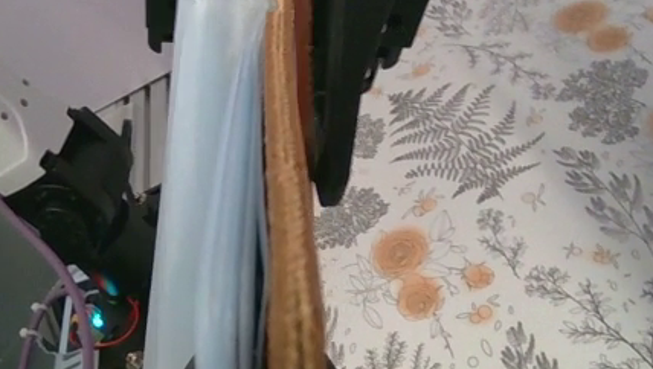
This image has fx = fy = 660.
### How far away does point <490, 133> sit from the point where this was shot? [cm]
49.4 cm.

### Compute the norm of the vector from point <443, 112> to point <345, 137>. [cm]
34.9 cm.

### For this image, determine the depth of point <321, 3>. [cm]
21.0 cm.

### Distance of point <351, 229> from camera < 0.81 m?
Yes.

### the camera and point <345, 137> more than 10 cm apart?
Yes.

